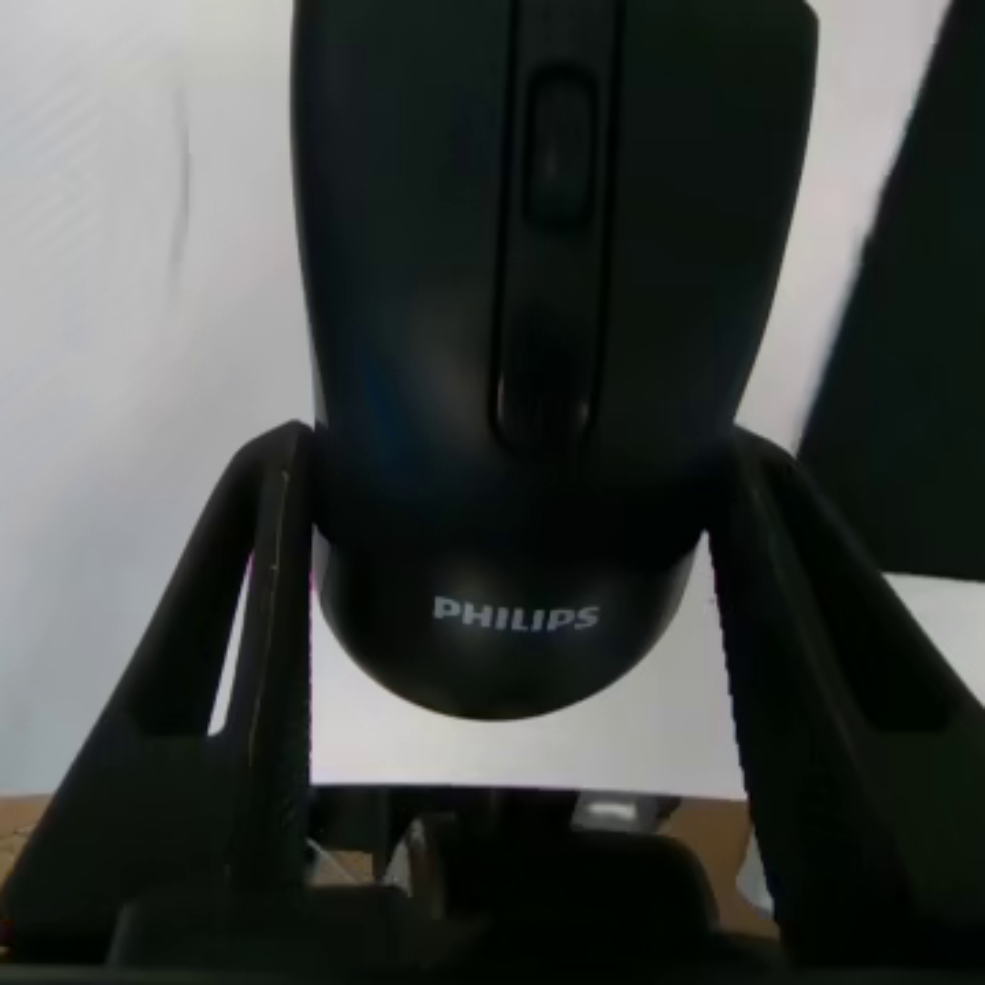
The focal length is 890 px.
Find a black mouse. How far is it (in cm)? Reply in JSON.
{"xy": [551, 140], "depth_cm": 8.8}
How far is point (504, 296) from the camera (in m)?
0.092
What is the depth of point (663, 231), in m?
0.092
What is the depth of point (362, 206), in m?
0.092
